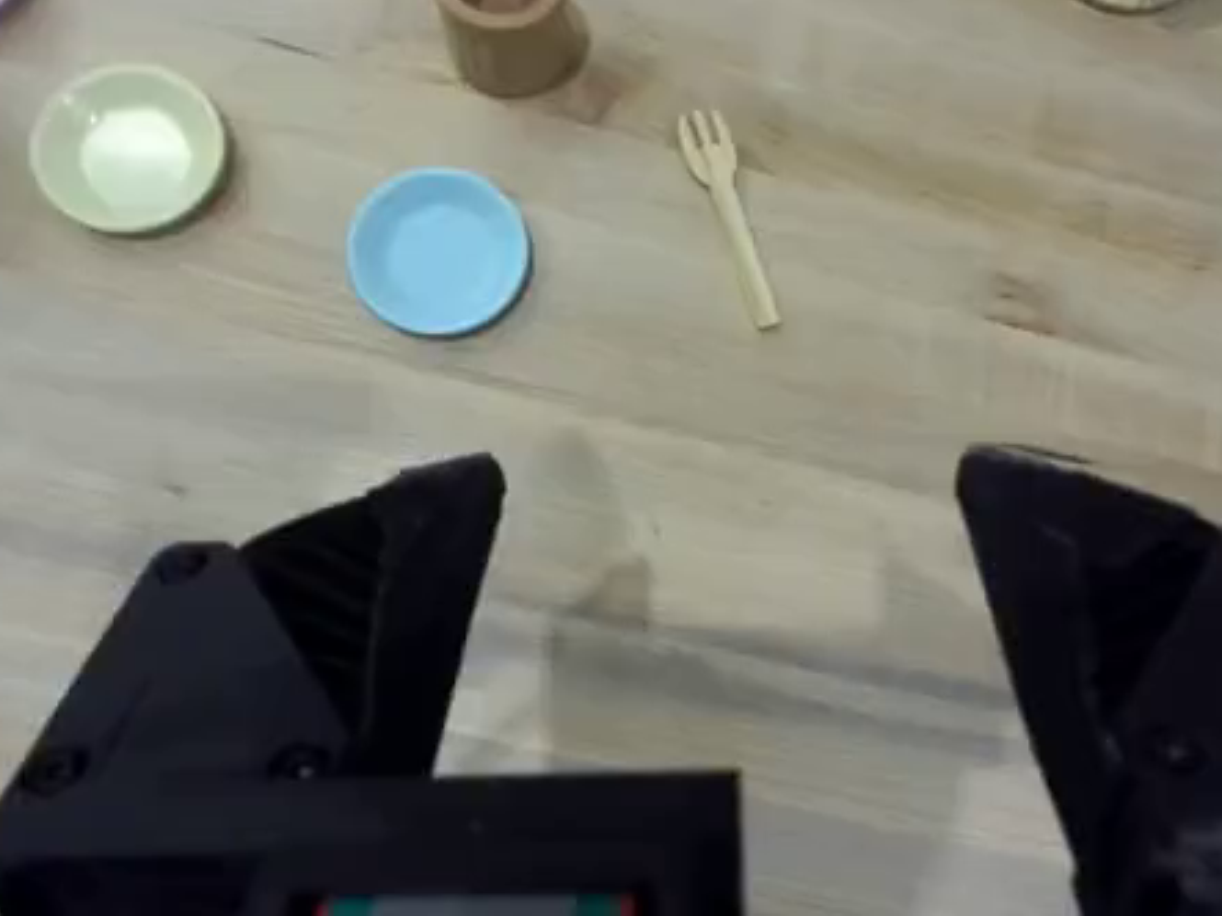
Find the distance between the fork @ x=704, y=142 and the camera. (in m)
0.484 m

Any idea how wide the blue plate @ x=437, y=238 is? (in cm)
7.8 cm

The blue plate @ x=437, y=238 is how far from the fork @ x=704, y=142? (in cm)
13.4 cm

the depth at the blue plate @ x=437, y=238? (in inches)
18.0 in

